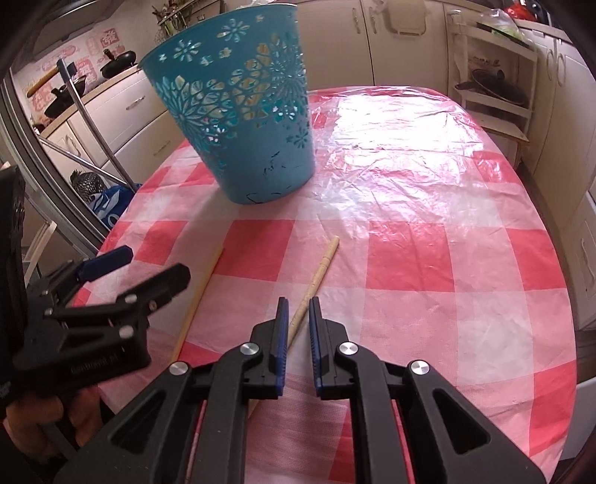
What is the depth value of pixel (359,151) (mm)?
218 millimetres

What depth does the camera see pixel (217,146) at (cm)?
14.9 centimetres

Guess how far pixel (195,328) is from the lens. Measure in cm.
13.7 centimetres

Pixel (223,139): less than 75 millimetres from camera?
No

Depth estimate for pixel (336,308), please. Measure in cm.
12.7 centimetres

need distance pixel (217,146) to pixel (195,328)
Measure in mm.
130 millimetres

